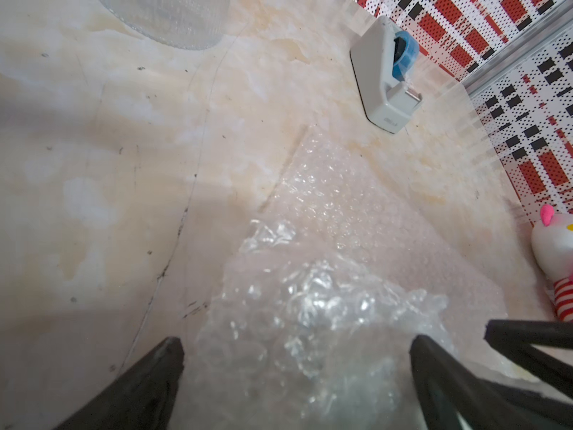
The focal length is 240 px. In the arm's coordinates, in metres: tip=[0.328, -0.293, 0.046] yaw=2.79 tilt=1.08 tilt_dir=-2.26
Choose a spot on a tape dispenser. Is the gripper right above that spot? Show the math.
Tape dispenser: at (386, 74)
Where the gripper would land: (259, 351)
Offset right in the picture: about 0.110 m
Offset up in the picture: about 0.246 m
Picture right, in the arm's axes = (cos(yaw), sin(yaw)) = (cos(2.79), sin(2.79)) = (-0.939, 0.344)
Picture up, in the arm's axes = (-sin(yaw), cos(yaw)) = (-0.344, -0.939)
Move = offset right * picture right + offset up * picture up = 0.110 * (-0.939, 0.344) + 0.246 * (-0.344, -0.939) = (-0.188, -0.193) m
Target = tip + move = (0.328, -0.293) + (-0.188, -0.193) = (0.140, -0.486) m
Length of the move = sqrt((-0.188)^2 + (-0.193)^2) = 0.269 m
Lined up (within 0.02 m)? 0.269 >= 0.02, so no
